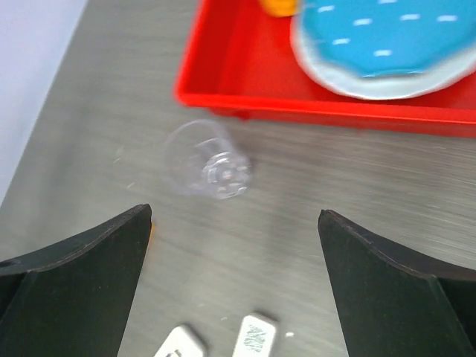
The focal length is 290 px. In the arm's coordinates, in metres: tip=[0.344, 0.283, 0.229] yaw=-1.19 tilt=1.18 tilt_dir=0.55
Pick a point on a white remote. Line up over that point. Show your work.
White remote: pixel (258, 330)
Spot straight below the gripper: (305, 239)
Error right in the picture ≈ -0.053 m
Error up in the picture ≈ -0.096 m
Picture right, in the arm's axes = (cos(yaw), sin(yaw)) = (cos(-1.19), sin(-1.19)) = (0.372, -0.928)
Picture up, in the arm's axes = (-sin(yaw), cos(yaw)) = (0.928, 0.372)
Move = error right × picture right + error up × picture up = -0.053 × (0.372, -0.928) + (-0.096) × (0.928, 0.372) = (-0.109, 0.013) m
Target = tip + move = (0.344, 0.283) + (-0.109, 0.013) = (0.235, 0.296) m
Length of the move = √((-0.109)² + 0.013²) = 0.110 m
Already lined up (within 0.02 m)? 0.110 ≥ 0.02, so no
